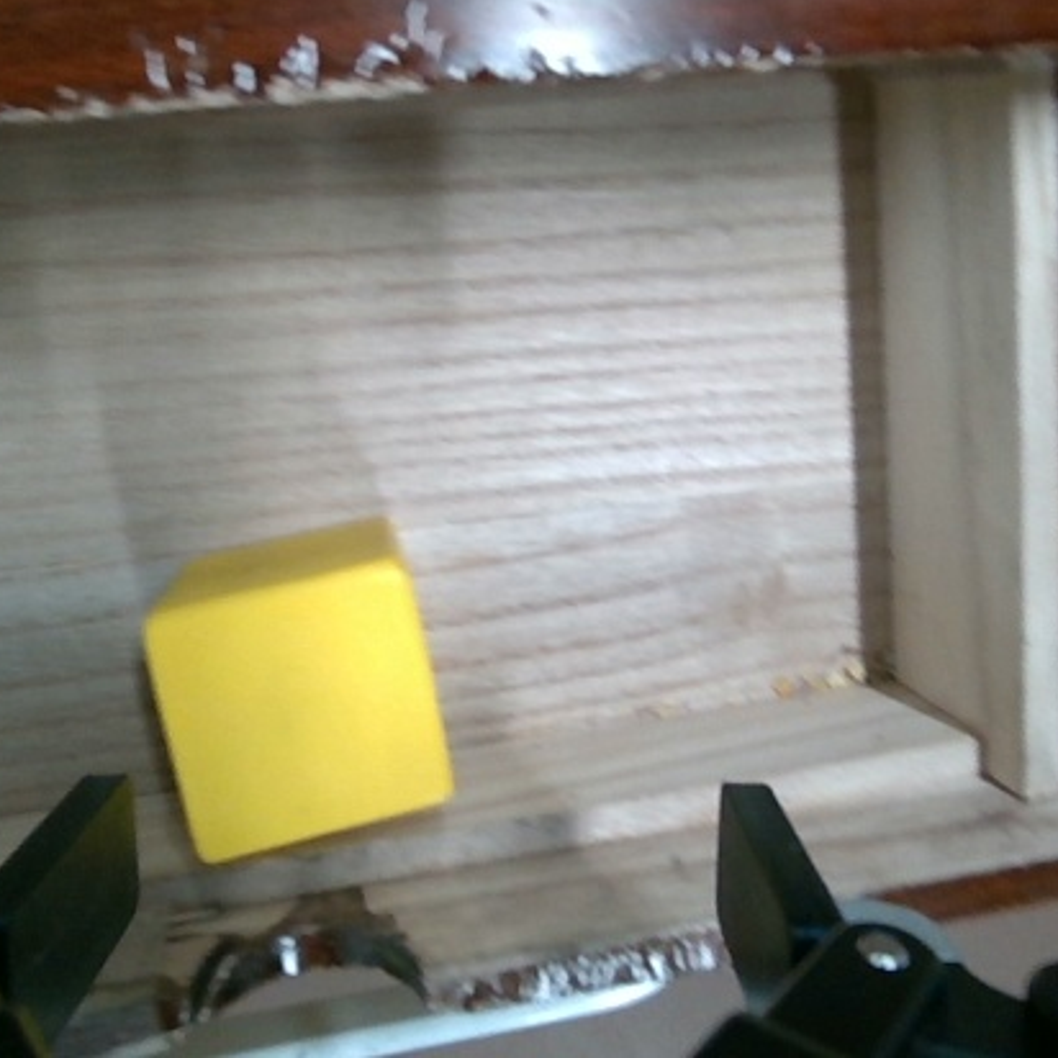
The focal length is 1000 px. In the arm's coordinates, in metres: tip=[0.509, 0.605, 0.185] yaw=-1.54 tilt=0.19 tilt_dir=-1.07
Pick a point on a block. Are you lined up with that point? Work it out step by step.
Block: at (296, 686)
Spot straight below the gripper: (421, 755)
Error right in the image ≈ -0.024 m
Error up in the image ≈ 0.015 m
Image right, in the arm's axes = (cos(yaw), sin(yaw)) = (cos(-1.54), sin(-1.54)) = (0.031, -1.000)
Image up, in the arm's axes = (-sin(yaw), cos(yaw)) = (1.000, 0.031)
Move = error right · image right + error up · image up = -0.024 · (0.031, -1.000) + 0.015 · (1.000, 0.031) = (0.014, 0.024) m
New position = tip + move = (0.509, 0.605) + (0.014, 0.024) = (0.523, 0.629) m
Distance to move = √(0.014² + 0.024²) = 0.028 m
Lined up (within 0.02 m)? 0.028 ≥ 0.02, so no
